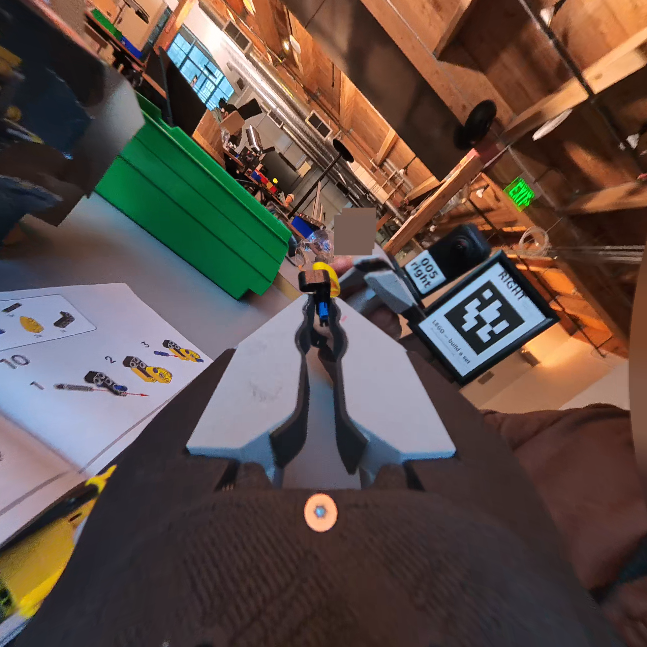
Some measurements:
How far into the scene is point column 216, row 432, counting from the camera in mm? Digits only. 68
please estimate depth for point column 173, row 107
In mm, please. Digits only. 667
Pick the nearer of point column 92, row 11 and point column 38, row 170. point column 38, row 170
Of the two, point column 171, row 183 and point column 376, row 383, which is closest to the camera? point column 376, row 383
